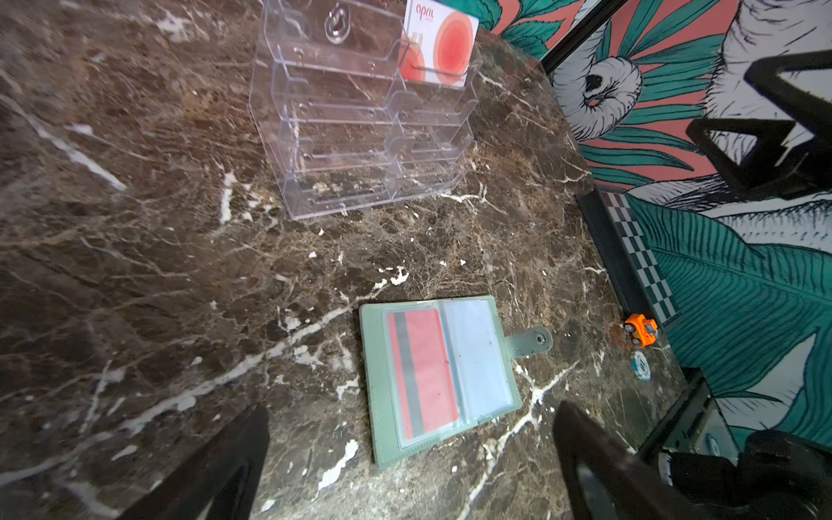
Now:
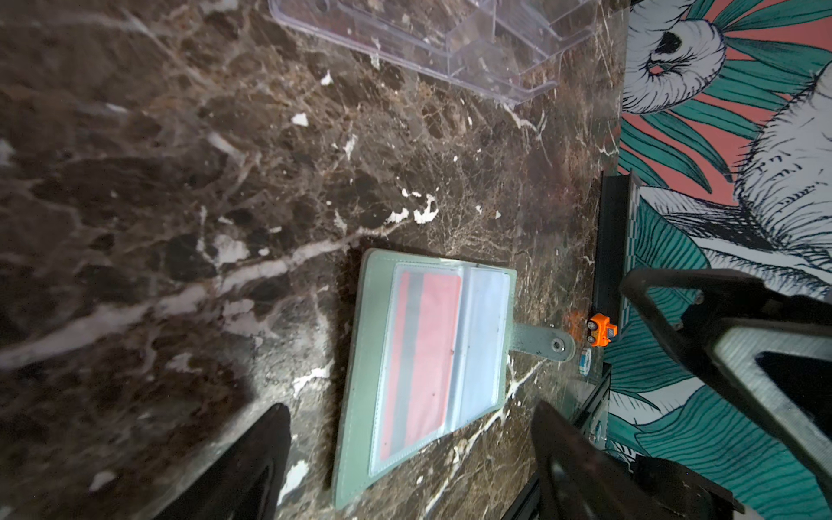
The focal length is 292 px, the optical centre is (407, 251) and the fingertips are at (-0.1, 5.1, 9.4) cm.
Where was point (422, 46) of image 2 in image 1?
[367, 195]
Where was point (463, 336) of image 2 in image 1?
[452, 348]
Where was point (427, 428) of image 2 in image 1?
[442, 420]
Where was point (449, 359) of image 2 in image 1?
[446, 366]
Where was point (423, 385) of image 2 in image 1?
[428, 386]
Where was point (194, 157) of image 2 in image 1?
[271, 287]
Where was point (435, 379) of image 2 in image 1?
[438, 382]
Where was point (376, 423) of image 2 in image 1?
[396, 412]
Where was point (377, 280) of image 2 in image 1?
[370, 321]
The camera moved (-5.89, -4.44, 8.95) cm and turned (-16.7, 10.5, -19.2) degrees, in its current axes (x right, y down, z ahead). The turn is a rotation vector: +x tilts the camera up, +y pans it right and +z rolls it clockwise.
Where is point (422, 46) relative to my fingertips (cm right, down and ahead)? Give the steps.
Same point in image 1: (367, 195)
Lens distortion: small
Without the rotation = (367, 195) rotated by (16.7, -10.5, 19.2) degrees = (343, 74)
Parallax in x = 343 - 422 = -79 px
Pixels from centre = 343 - 407 = -64 px
Depth = (focal length * move right - pixels from centre * move ahead) / parallax = (292 * (-5.89) - (-64) * 8.95) / (-79) = (-1719.88 - (-572.8)) / (-79) = -1147.08 / (-79) = 14.5 cm
Right of the camera ≈ 0.8 cm
Down from the camera ≈ -9.5 cm
From the fingertips = (right, down, depth) - fingertips = (0.8, -9.5, 14.5) - (-0.1, 5.1, 9.4) = (0.9, -14.6, 5.1) cm
Between the fingers? no
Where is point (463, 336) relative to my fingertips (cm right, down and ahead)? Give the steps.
Same point in image 1: (452, 348)
Lens distortion: small
Without the rotation = (452, 348) rotated by (16.7, -10.5, 19.2) degrees = (379, 261)
Parallax in x = 379 - 463 = -84 px
Pixels from centre = 379 - 407 = -28 px
Depth = (focal length * move right - pixels from centre * move ahead) / parallax = (292 * (-5.89) - (-28) * 8.95) / (-84) = (-1719.88 - (-250.6)) / (-84) = -1469.28 / (-84) = 17.5 cm
Right of the camera ≈ 3.3 cm
Down from the camera ≈ 4.7 cm
From the fingertips = (right, down, depth) - fingertips = (3.3, 4.7, 17.5) - (-0.1, 5.1, 9.4) = (3.4, -0.4, 8.1) cm
Between the fingers? no
